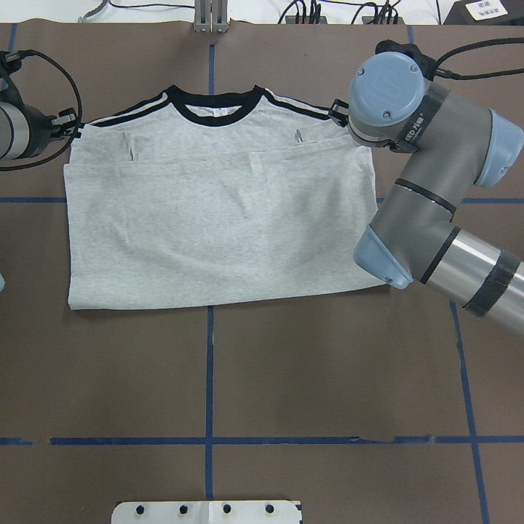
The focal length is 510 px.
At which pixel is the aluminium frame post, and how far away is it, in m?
(209, 16), 0.992 m
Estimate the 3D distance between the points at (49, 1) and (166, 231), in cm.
72.3
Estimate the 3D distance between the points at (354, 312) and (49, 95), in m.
0.691
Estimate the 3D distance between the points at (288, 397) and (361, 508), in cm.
18.3
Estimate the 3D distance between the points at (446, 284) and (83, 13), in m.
1.036
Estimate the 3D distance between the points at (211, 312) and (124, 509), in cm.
31.1
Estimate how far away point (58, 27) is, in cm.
102.8
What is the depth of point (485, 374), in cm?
79.4
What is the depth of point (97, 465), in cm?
74.1
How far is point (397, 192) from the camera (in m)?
0.588
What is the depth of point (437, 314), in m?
0.827
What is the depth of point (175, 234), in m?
0.866
